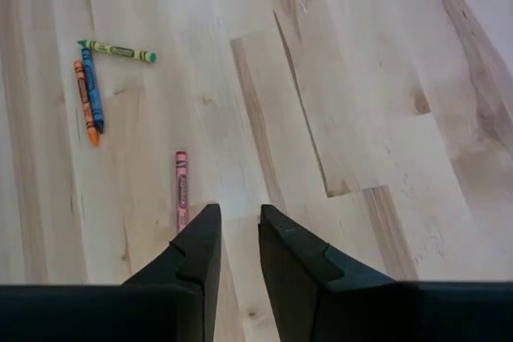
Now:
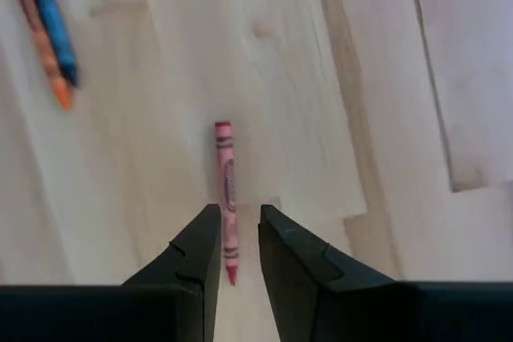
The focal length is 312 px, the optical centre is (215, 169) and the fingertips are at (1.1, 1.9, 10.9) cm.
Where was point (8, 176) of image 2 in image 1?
[56, 187]
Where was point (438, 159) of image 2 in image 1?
[316, 175]
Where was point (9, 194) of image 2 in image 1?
[55, 199]
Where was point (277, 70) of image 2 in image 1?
[214, 121]
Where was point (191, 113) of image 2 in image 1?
[163, 147]
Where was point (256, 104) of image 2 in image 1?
[201, 141]
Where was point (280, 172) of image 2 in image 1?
[214, 183]
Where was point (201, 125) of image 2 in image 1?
[168, 153]
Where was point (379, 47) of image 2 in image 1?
[275, 106]
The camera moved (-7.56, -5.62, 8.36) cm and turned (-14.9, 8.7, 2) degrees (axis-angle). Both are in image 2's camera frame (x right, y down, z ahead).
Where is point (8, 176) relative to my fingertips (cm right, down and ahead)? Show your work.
In image 1: (56, 187)
Lens distortion: small
With the camera's turn undone = (56, 187) rotated by (14.9, -8.7, -2) degrees = (-14, 110)
Disparity in y = 110 - 176 = -66 px
Pixels from centre = 110 - 169 = -59 px
Depth = (focal length × move down - pixels from centre × move ahead) / disparity = (312 × (-5.62) - (-59) × 8.36) / (-66) = (-1753.44 - (-493.24)) / (-66) = -1260.2 / (-66) = 19.1 cm
Right of the camera ≈ -12.9 cm
Down from the camera ≈ 0.4 cm
Offset = (right, down, depth) - fingertips = (-12.9, 0.4, 19.1) - (1.1, 1.9, 10.9) = (-14.0, -1.5, 8.2) cm
Between the fingers? no
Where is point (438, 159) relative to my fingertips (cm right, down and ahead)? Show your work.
In image 1: (316, 175)
Lens distortion: small
With the camera's turn undone = (316, 175) rotated by (14.9, -8.7, -2) degrees = (266, 91)
Disparity in x = 266 - 438 = -172 px
Pixels from centre = 266 - 215 = 51 px
Depth = (focal length × move right - pixels from centre × move ahead) / disparity = (312 × (-7.56) - 51 × 8.36) / (-172) = (-2358.72 - 426.36) / (-172) = -2785.08 / (-172) = 16.2 cm
Right of the camera = (x - centre x) × depth / focal length = (438 - 215) × 16.2 / 312 = 11.6 cm
Down from the camera = (y - centre y) × depth / focal length = (159 - 169) × 16.2 / 312 = -0.5 cm
Offset = (right, down, depth) - fingertips = (11.6, -0.5, 16.2) - (1.1, 1.9, 10.9) = (10.5, -2.4, 5.3) cm
Between the fingers? no
